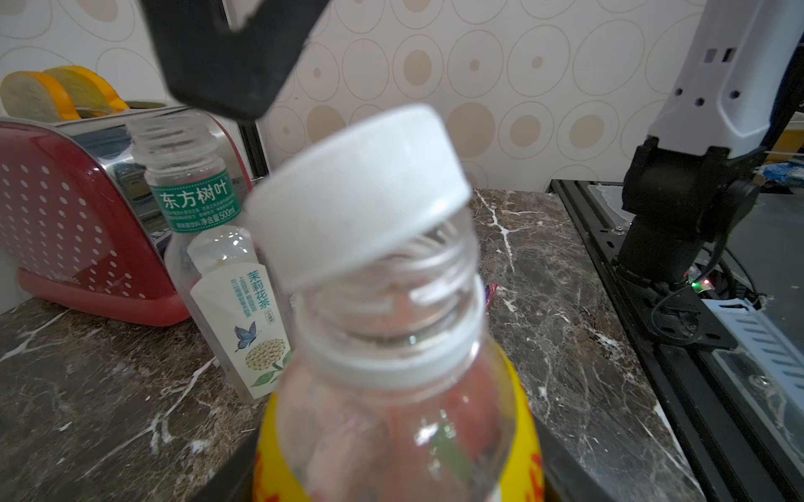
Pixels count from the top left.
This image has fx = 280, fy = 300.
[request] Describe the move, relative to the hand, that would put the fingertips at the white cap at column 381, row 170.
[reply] 0.3 centimeters left, 7.7 centimeters up and 1.2 centimeters back
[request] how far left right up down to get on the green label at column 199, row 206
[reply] 11.5 centimeters left and 3.6 centimeters up
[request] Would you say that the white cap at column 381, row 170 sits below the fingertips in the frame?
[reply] no
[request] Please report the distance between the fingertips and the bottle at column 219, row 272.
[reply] 14.1 centimeters
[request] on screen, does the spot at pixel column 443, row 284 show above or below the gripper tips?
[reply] above
